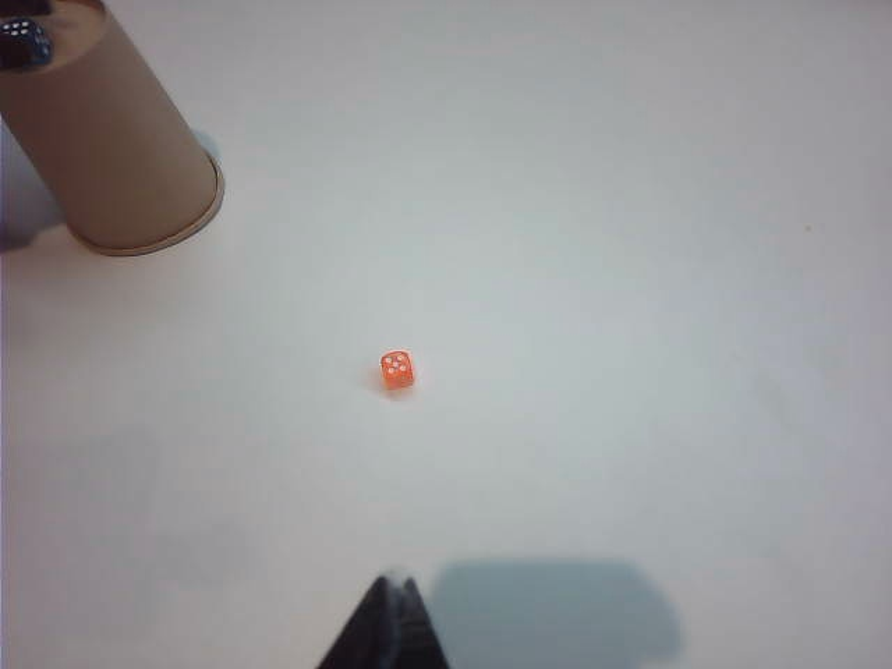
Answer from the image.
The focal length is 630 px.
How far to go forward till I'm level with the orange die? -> 0.150 metres
